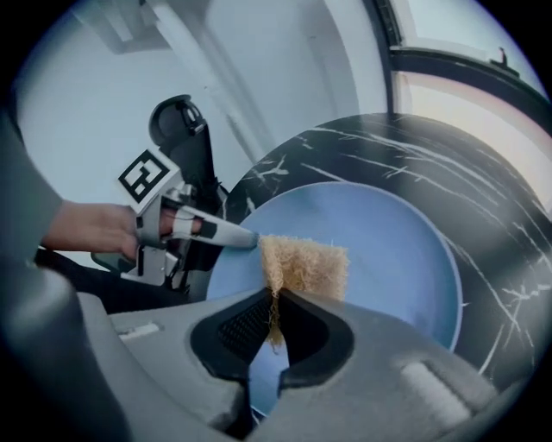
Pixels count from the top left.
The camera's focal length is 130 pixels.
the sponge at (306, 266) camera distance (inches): 4.0
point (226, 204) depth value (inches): 11.9
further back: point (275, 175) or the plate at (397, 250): point (275, 175)
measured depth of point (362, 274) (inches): 4.4
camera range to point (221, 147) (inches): 30.1
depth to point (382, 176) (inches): 6.5
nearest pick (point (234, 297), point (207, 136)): point (234, 297)
